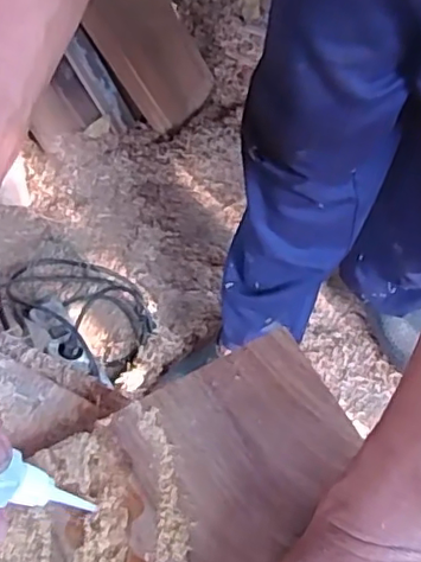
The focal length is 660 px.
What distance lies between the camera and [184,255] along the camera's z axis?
1.20 metres

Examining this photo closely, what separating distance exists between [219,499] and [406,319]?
0.76m

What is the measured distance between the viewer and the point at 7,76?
328 millimetres

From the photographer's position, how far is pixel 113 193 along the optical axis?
127.8cm

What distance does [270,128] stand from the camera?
0.71m

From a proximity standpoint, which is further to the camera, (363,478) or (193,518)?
(193,518)

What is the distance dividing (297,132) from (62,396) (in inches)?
16.20

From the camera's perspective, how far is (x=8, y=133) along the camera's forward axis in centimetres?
33.1

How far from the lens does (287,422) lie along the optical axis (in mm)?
333

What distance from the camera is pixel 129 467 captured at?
33.0cm

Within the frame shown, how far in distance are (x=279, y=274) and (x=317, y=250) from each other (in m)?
0.08

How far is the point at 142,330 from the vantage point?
109.8 centimetres

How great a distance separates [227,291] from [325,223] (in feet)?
0.64

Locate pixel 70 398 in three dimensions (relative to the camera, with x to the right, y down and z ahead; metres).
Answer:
(-0.078, 0.066, 0.374)

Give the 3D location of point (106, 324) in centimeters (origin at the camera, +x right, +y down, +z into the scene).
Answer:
(-17.6, 7.5, 114.0)

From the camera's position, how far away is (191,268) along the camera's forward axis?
1182mm

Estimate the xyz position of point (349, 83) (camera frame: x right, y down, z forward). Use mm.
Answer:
(131, -184, 617)

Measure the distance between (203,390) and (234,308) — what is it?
605 mm
